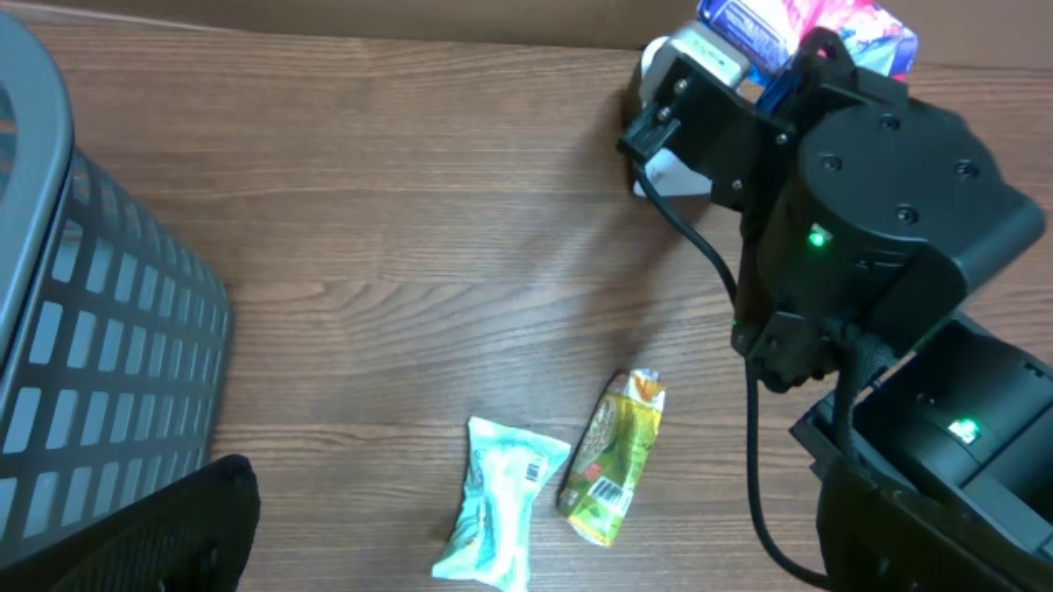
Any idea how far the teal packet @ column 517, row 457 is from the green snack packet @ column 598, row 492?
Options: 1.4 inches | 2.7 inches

2.7 inches

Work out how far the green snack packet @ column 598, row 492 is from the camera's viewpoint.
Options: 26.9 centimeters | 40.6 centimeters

40.6 centimeters

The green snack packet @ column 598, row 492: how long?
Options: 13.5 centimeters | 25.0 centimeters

13.5 centimeters

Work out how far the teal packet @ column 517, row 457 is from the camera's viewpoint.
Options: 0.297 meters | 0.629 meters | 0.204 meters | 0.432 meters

0.432 meters

